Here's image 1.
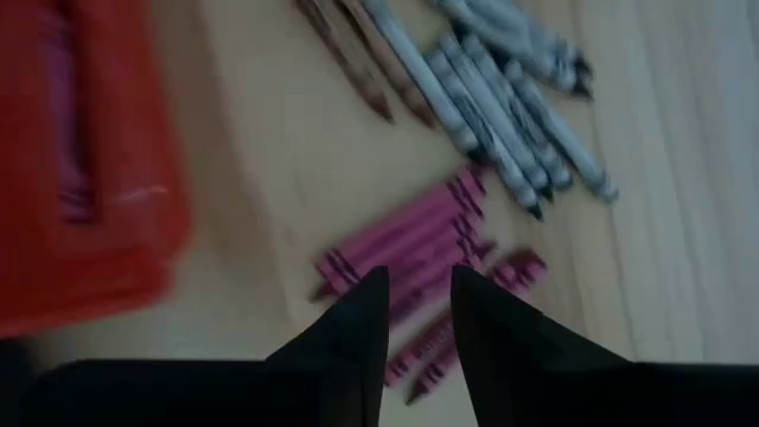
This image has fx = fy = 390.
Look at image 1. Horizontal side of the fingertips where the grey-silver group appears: right
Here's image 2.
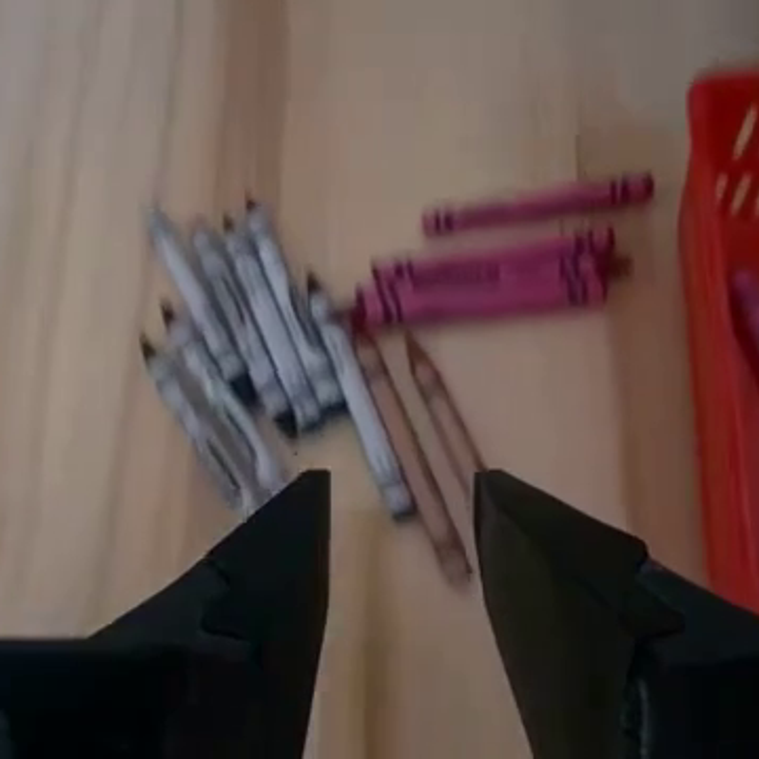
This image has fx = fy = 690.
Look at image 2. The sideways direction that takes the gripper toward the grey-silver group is left.
